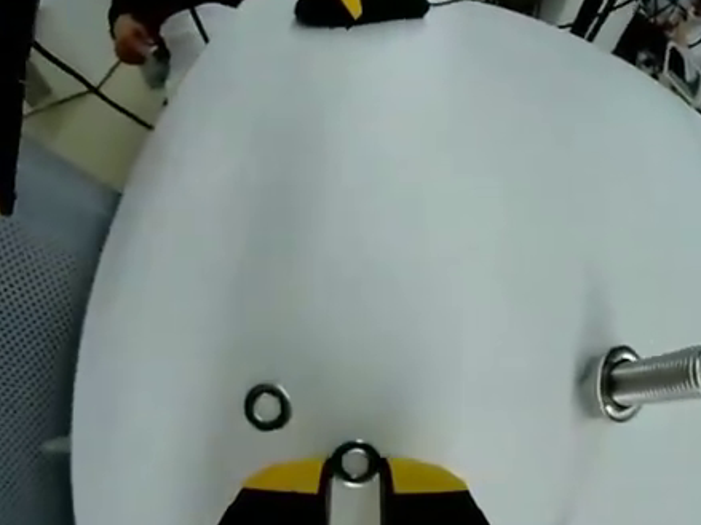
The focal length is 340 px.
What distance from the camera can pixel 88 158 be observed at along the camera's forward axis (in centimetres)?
107.9

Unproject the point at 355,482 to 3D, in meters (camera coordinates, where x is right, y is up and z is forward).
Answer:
(0.002, -0.084, 0.110)

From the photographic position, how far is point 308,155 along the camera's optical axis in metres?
0.17

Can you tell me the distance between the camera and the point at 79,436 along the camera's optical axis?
11.2 cm

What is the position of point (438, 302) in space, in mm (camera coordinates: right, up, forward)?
(37, -16, 139)

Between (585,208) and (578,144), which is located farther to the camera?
(578,144)

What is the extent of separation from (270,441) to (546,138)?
229 mm

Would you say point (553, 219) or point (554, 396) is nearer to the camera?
point (554, 396)

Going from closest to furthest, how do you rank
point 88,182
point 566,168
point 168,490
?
point 168,490
point 88,182
point 566,168

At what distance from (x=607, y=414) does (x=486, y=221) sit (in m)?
0.11

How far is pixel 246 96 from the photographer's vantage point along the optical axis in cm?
19.1

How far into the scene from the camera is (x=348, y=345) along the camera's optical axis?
0.434 feet

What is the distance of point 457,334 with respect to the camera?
0.440 feet

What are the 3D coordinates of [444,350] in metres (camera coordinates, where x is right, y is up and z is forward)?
(0.039, -0.035, 0.132)

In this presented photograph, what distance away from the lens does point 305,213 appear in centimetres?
15.6

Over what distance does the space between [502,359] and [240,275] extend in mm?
119

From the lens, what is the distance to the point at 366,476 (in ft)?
0.36

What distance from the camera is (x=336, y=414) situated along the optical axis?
0.12m

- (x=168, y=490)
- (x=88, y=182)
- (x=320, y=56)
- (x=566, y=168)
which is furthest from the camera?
(x=320, y=56)

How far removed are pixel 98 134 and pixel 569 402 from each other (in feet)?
5.63

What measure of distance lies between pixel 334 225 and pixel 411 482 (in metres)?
0.11

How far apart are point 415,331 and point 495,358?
0.04 metres

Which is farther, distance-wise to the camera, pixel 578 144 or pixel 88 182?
pixel 578 144
